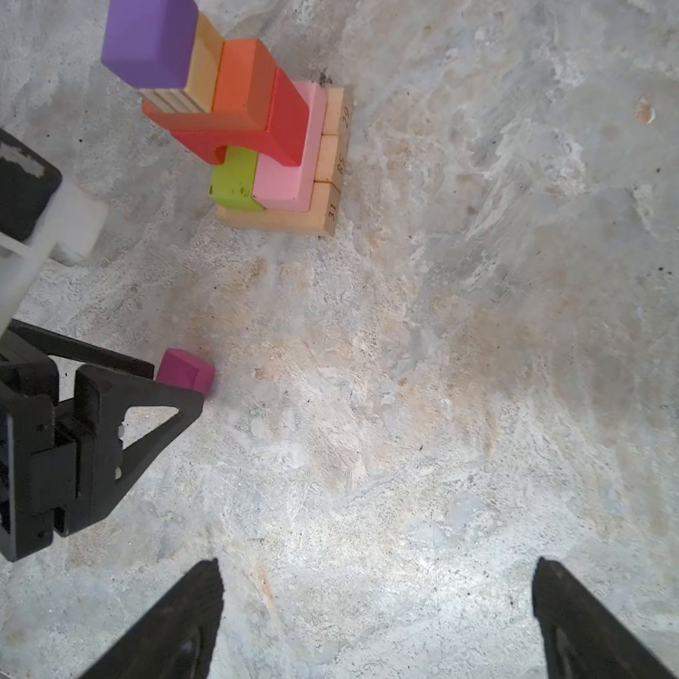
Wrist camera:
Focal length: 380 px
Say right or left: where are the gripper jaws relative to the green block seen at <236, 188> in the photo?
right

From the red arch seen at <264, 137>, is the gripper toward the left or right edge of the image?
right

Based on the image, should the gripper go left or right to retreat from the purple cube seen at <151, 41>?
right

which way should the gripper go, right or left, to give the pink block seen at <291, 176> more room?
right

